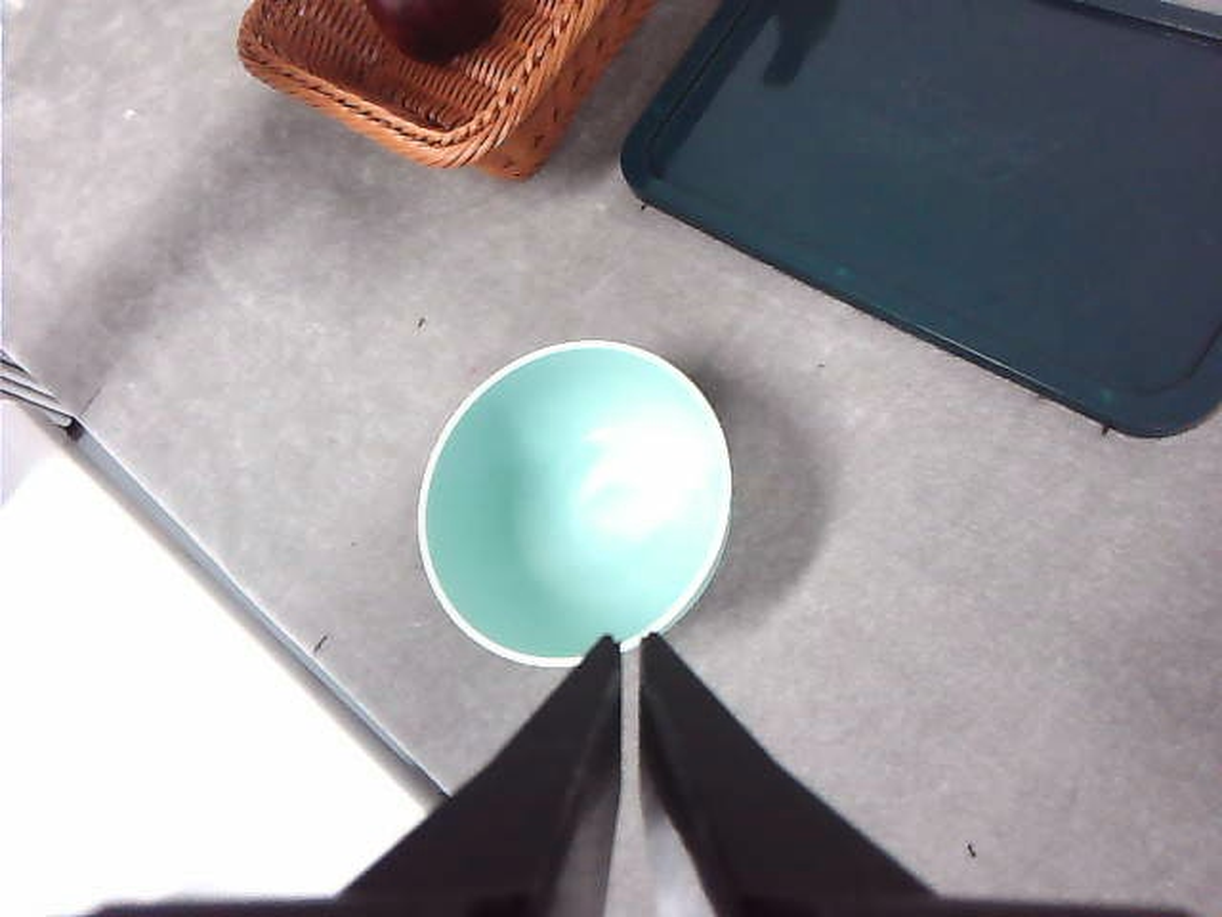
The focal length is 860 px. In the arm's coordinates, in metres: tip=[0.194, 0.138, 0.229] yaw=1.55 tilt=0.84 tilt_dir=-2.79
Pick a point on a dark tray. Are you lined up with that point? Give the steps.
Dark tray: at (953, 180)
Going straight down, the gripper lands at: (841, 756)
Gap right in the image ≈ 0.064 m
Gap up in the image ≈ 0.219 m
Image right, in the arm's axes = (cos(yaw), sin(yaw)) = (cos(1.55), sin(1.55)) = (0.021, 1.000)
Image up, in the arm's axes = (-sin(yaw), cos(yaw)) = (-1.000, 0.021)
Move = gap right · image right + gap up · image up = 0.064 · (0.021, 1.000) + 0.219 · (-1.000, 0.021) = (-0.218, 0.069) m
Target = tip + move = (0.194, 0.138) + (-0.218, 0.069) = (-0.024, 0.207) m
Length of the move = √((-0.218)² + 0.069²) = 0.229 m
Lined up (within 0.02 m)? 0.229 ≥ 0.02, so no
